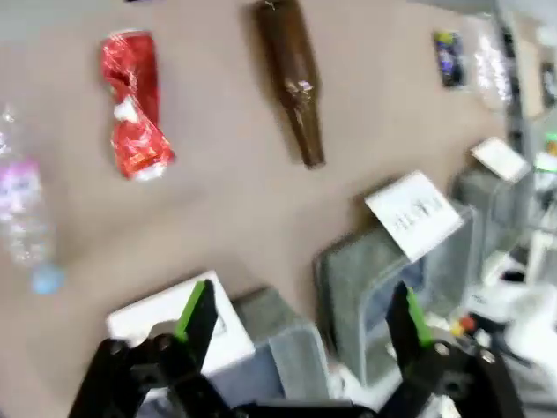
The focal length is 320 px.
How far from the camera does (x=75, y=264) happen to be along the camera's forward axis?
28.0 cm

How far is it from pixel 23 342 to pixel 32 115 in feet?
0.812

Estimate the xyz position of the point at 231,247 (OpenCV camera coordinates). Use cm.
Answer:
(-5.5, 4.5, 36.8)

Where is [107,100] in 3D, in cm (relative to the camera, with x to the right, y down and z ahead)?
(-16.5, -10.6, 26.8)

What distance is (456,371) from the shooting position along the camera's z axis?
0.274 feet

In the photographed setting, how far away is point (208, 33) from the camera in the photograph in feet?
0.994

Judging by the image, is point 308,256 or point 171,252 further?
point 308,256

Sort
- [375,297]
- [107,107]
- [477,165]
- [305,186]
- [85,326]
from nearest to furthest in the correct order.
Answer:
[107,107] < [85,326] < [305,186] < [375,297] < [477,165]

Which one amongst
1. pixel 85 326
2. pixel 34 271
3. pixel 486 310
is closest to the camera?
pixel 34 271

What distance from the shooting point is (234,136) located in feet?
1.127

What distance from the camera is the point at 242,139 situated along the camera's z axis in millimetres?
349

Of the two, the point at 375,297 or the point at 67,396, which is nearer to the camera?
the point at 67,396

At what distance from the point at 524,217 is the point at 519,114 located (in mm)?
1006

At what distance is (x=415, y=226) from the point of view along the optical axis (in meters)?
0.410

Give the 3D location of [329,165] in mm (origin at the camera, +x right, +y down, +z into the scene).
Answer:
(67, -58, 417)

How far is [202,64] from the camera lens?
1.010ft

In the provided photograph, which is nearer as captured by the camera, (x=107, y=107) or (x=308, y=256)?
(x=107, y=107)

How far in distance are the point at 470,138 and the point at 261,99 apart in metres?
0.504

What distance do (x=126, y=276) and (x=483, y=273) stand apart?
25.22 inches

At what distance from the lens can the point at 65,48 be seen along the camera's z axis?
9.14 inches

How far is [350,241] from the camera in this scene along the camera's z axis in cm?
44.1

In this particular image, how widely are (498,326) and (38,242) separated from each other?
3.360 feet

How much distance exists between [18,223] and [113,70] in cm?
15.3
